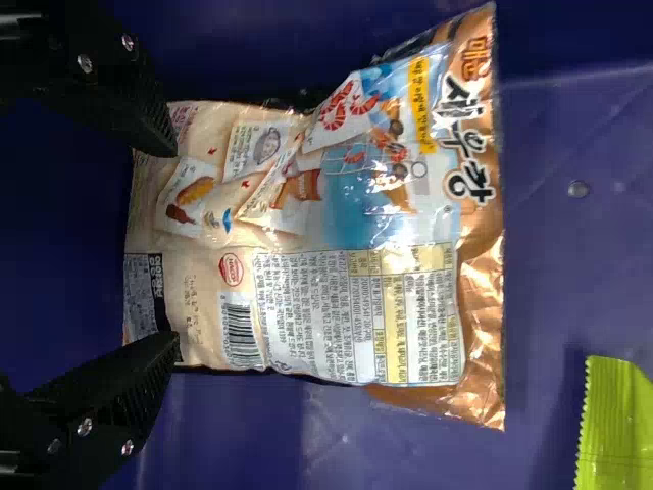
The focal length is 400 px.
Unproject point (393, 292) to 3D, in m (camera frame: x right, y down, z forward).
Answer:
(0.025, 0.020, 0.159)

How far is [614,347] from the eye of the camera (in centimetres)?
17.3

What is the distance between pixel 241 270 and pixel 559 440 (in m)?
0.160

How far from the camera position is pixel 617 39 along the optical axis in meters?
0.173

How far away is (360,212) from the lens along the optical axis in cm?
16.2

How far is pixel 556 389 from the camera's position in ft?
0.586

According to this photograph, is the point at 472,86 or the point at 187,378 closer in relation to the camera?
the point at 472,86

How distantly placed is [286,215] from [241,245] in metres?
0.025

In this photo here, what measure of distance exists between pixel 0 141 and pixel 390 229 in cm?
17.0

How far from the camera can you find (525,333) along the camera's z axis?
0.607 ft

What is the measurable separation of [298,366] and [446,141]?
11.4 centimetres

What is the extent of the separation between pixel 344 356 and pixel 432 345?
0.117 ft

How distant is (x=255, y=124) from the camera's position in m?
0.192

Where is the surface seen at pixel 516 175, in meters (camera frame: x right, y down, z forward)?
(0.090, -0.033, 0.195)

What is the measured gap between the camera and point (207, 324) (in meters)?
0.186

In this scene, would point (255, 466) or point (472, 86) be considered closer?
point (472, 86)

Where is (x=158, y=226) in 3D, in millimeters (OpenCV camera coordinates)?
(-85, -8, 197)

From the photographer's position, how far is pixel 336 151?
16.8cm

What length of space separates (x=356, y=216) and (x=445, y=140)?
4.6cm

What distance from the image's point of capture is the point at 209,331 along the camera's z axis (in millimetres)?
186
